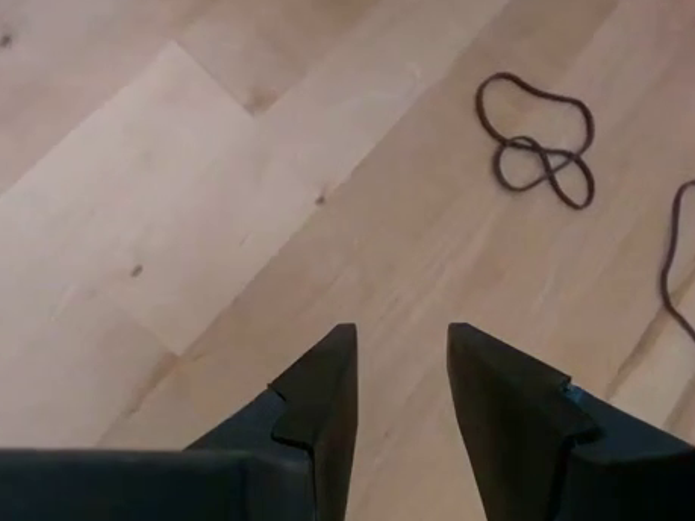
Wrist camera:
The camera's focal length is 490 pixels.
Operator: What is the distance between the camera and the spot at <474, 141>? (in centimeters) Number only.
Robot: 25.0
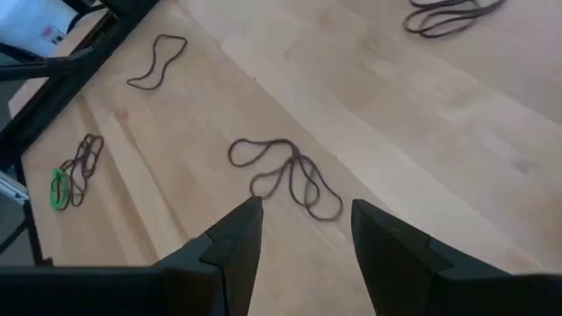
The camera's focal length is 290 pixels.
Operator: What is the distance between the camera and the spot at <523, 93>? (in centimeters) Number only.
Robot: 24.1
